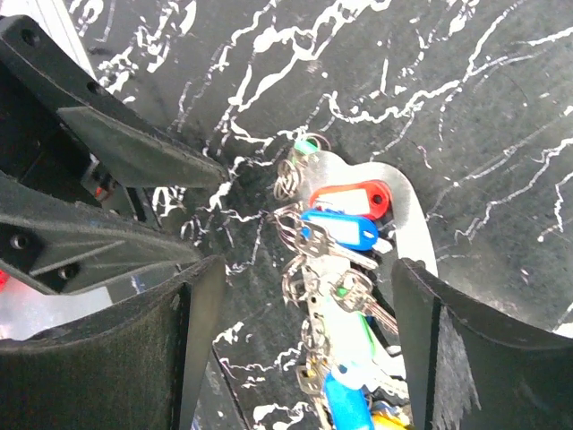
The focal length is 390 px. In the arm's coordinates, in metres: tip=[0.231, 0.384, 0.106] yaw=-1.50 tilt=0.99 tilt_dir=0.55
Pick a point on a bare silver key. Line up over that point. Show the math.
Bare silver key: at (316, 245)
Spot straight below the gripper: (400, 244)
Gap right in the image ≈ -0.048 m
Gap up in the image ≈ -0.003 m
Image right, in the arm's axes = (cos(yaw), sin(yaw)) = (cos(-1.50), sin(-1.50)) = (0.071, -0.997)
Image up, in the arm's axes = (-sin(yaw), cos(yaw)) = (0.997, 0.071)
Move = gap right * image right + gap up * image up = -0.048 * (0.071, -0.997) + (-0.003) * (0.997, 0.071) = (-0.006, 0.048) m
Goal = tip + move = (0.231, 0.384) + (-0.006, 0.048) = (0.225, 0.432) m
Distance to move = sqrt((-0.006)^2 + 0.048^2) = 0.048 m
Lined up before the move (within 0.02 m)? 0.048 >= 0.02, so no
